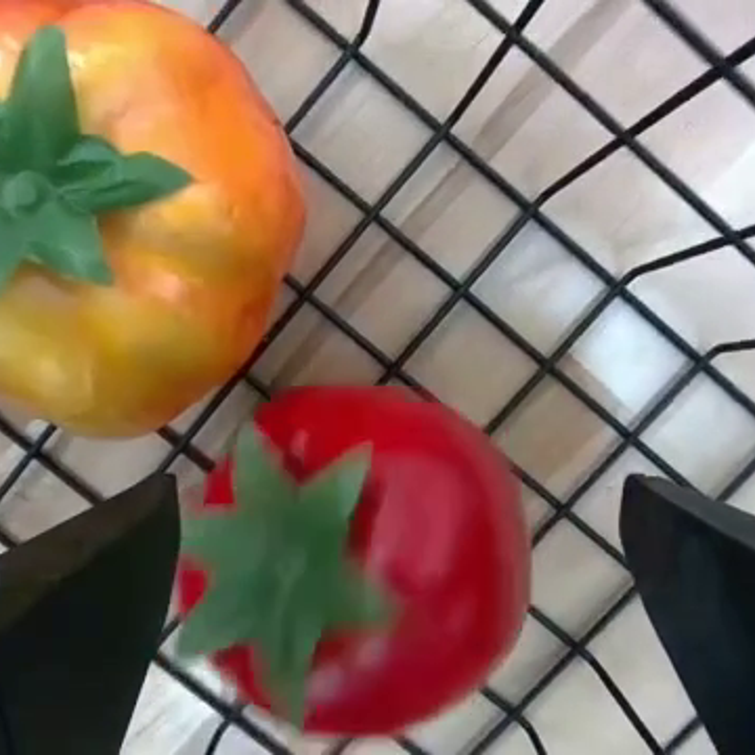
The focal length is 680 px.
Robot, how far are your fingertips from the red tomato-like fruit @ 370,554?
12 millimeters
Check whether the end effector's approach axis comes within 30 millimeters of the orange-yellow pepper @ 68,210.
no
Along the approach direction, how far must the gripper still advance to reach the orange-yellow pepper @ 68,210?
6 millimeters
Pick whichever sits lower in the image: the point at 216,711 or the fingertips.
the point at 216,711
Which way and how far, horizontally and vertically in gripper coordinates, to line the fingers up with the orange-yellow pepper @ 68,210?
51 millimeters to the left and 45 millimeters up
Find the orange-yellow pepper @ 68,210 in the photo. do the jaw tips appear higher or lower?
lower
